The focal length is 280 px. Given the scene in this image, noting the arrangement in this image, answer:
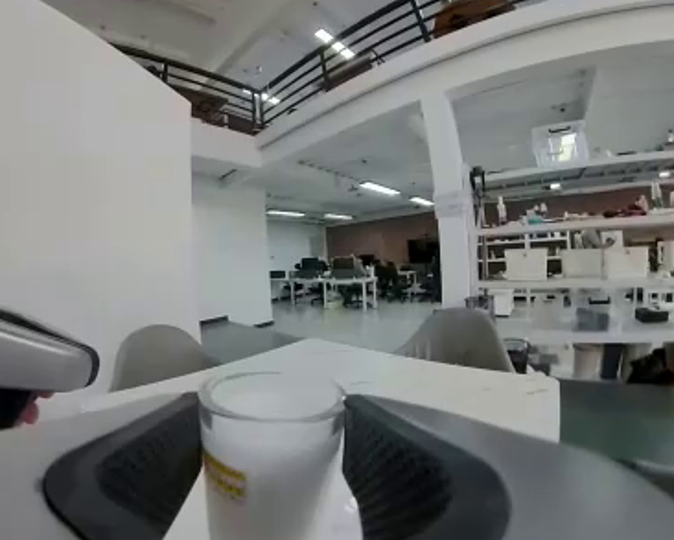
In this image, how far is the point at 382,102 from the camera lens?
2541mm

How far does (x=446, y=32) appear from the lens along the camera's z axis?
2.387 meters

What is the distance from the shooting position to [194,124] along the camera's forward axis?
2.906m

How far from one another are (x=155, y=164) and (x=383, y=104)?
2.225m

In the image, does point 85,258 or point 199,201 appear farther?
point 199,201

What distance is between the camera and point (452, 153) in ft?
7.443

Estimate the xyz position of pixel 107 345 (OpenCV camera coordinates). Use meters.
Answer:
(-0.976, 0.345, 0.922)

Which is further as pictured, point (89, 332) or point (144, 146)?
point (144, 146)

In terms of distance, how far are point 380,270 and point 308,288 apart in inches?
71.87

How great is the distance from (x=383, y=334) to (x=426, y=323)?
3.453 m

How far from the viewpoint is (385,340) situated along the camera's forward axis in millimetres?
4185

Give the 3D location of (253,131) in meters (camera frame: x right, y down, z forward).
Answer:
(-1.184, -2.095, 3.774)

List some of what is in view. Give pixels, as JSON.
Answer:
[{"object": "cup", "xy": [269, 472]}]

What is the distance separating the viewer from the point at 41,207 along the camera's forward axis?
0.699 m

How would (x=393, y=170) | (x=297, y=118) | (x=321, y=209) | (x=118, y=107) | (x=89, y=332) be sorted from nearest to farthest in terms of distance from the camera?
(x=89, y=332) < (x=118, y=107) < (x=297, y=118) < (x=393, y=170) < (x=321, y=209)

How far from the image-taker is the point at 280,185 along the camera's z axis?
5306mm

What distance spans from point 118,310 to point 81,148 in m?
0.785

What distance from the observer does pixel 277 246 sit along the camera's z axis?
20.069ft
